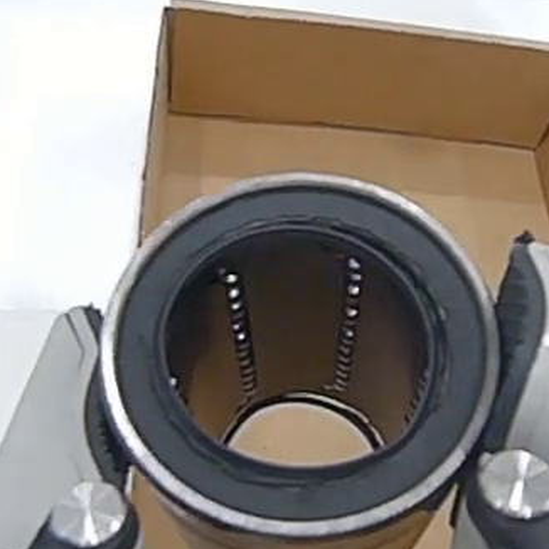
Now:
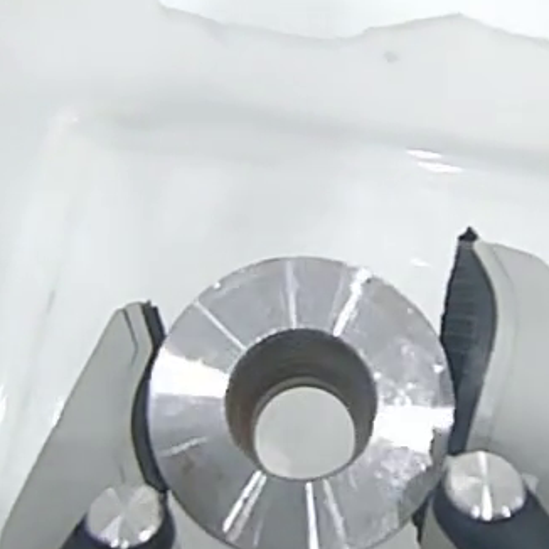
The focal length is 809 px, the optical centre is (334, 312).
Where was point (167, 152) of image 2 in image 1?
out of view
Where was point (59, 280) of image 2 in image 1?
out of view
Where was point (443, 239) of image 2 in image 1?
out of view
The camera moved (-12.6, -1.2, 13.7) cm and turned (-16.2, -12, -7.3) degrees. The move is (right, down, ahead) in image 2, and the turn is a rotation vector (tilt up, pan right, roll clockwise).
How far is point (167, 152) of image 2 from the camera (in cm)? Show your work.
In image 1: out of view, so can't triangulate
Estimated depth ≈ 19.4 cm
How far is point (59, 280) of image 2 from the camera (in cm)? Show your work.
In image 1: out of view, so can't triangulate
Estimated depth ≈ 18.6 cm
